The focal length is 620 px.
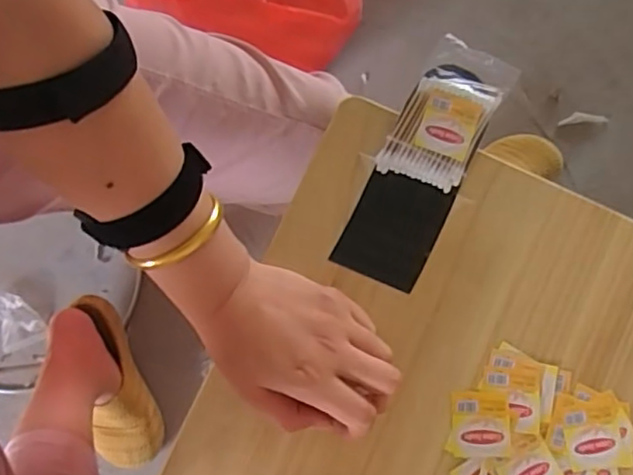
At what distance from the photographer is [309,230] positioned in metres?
0.446

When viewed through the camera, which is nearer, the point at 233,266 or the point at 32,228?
the point at 233,266

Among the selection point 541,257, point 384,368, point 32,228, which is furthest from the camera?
point 32,228

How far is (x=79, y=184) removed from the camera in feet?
1.083

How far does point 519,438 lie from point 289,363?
0.169m

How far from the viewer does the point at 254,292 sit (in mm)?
406

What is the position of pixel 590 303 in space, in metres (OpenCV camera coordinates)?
(0.196, 0.047, 0.439)

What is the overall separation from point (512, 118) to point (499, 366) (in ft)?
2.028

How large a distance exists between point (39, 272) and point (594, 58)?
90.8 cm

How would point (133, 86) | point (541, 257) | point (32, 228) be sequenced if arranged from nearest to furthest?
1. point (133, 86)
2. point (541, 257)
3. point (32, 228)

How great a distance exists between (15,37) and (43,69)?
0.018 m

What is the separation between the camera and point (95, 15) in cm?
29.6

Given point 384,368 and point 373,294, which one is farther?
point 373,294

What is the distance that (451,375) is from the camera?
17.01 inches

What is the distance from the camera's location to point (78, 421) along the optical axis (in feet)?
2.312

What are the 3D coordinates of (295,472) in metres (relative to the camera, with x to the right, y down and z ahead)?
(-0.014, 0.157, 0.422)

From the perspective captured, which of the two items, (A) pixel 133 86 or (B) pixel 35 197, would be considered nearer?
(A) pixel 133 86

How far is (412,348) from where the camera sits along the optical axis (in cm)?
43.7

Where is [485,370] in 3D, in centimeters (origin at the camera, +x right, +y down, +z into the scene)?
(11.8, 9.2, 43.1)

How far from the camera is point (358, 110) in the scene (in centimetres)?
46.3

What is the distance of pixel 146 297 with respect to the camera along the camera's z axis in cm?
94.2

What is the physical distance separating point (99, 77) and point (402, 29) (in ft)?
2.538
